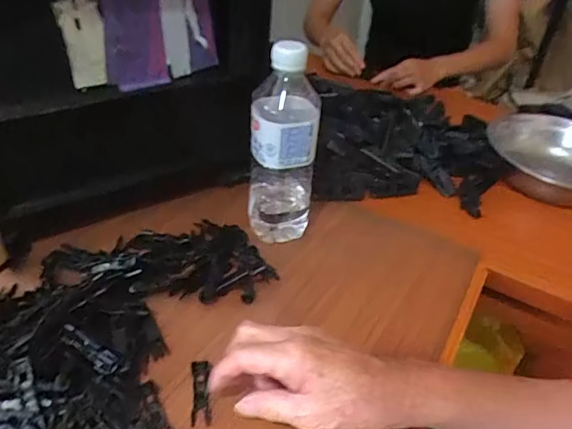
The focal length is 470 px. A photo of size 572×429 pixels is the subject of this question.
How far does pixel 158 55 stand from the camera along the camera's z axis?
0.45 m

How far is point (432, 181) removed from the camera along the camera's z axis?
0.66 meters

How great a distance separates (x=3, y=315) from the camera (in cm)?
39.9

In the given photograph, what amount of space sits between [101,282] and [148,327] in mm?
61

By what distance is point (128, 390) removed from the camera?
0.36 meters

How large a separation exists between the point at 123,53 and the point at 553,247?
0.55 meters

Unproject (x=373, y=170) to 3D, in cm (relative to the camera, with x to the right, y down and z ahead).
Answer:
(11.8, -5.9, 63.1)

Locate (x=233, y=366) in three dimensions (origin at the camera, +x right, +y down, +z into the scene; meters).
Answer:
(-0.037, 0.107, 0.332)

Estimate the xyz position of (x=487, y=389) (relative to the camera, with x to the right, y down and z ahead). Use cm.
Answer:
(14.0, 12.1, 32.7)

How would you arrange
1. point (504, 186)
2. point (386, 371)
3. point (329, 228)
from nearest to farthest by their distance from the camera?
point (386, 371) < point (329, 228) < point (504, 186)

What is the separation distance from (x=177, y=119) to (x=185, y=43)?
90 mm

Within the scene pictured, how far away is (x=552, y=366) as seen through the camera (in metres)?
0.58

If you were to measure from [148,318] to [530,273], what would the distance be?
42.4 centimetres

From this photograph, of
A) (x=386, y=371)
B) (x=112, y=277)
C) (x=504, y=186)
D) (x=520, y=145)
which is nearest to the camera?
(x=386, y=371)

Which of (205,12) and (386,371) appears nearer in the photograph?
(386,371)

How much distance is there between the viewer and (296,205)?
0.54 m

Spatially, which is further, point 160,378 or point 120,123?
point 120,123

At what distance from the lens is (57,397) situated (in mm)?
350

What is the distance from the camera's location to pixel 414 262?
0.54m

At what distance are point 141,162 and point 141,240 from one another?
0.316ft

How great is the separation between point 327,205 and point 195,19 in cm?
26.6

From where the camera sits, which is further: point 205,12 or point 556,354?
point 556,354

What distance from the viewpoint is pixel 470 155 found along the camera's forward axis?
689 millimetres
